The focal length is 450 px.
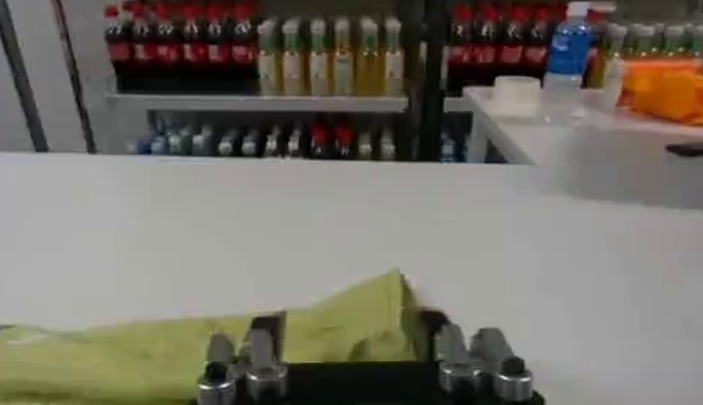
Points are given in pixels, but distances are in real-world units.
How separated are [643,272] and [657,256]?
0.040 metres

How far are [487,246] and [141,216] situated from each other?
362 millimetres

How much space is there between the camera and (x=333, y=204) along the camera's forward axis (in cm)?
51.0

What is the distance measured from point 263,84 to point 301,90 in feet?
0.363

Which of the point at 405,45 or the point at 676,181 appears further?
the point at 405,45

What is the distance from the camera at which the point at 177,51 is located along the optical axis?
125.1 centimetres

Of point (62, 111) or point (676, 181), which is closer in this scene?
point (676, 181)

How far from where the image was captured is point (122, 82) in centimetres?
131.5

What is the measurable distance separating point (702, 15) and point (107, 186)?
185.5cm

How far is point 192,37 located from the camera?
1246 mm

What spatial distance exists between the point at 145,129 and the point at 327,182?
1175 millimetres

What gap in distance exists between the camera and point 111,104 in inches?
50.96

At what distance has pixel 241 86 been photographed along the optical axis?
1.316m

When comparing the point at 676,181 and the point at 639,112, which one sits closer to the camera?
the point at 676,181

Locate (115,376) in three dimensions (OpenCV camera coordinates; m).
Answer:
(-0.141, 0.104, 0.255)

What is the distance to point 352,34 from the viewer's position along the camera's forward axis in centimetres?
127.3

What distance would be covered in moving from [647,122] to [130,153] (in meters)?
1.337

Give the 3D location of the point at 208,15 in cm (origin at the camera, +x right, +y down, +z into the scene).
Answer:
(-39.9, -51.8, 125.1)

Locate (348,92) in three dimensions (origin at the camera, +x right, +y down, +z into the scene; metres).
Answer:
(-0.011, -0.313, 1.299)

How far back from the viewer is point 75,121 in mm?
1942

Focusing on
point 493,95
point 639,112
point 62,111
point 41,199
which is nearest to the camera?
point 41,199

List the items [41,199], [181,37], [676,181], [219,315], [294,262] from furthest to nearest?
[181,37] > [676,181] > [41,199] > [294,262] > [219,315]

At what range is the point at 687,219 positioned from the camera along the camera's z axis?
1.631 feet
